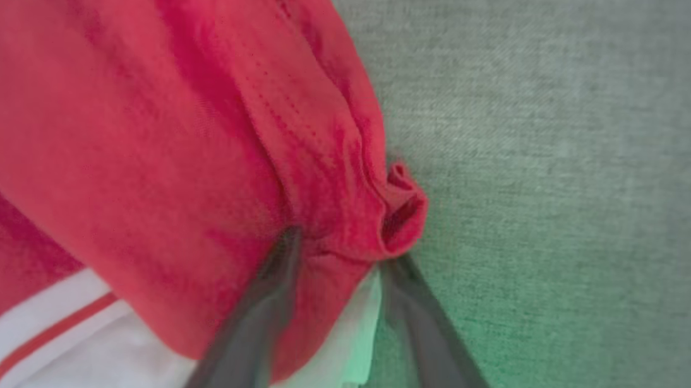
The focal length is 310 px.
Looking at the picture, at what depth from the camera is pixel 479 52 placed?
3.32 inches

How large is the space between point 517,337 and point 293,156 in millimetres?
83

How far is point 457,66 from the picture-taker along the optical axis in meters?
0.09

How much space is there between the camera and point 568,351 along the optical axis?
0.09 metres

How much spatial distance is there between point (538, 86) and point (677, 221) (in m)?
0.05

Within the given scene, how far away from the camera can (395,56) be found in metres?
0.09

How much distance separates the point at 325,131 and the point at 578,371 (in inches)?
3.94

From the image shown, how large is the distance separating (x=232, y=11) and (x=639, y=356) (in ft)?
0.49

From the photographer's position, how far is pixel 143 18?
8.5 centimetres

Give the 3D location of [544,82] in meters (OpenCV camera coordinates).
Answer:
(0.053, -0.030, 0.083)

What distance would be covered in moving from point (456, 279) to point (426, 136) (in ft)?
0.14

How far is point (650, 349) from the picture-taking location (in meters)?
0.09

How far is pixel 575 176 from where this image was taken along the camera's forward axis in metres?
0.09

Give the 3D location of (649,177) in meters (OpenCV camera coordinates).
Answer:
(0.080, -0.004, 0.081)

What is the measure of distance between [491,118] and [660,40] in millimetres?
45

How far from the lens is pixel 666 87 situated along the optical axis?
0.254 feet

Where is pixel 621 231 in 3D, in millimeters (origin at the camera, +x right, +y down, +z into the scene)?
(74, 10, 85)

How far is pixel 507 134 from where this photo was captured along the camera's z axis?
8.7 cm
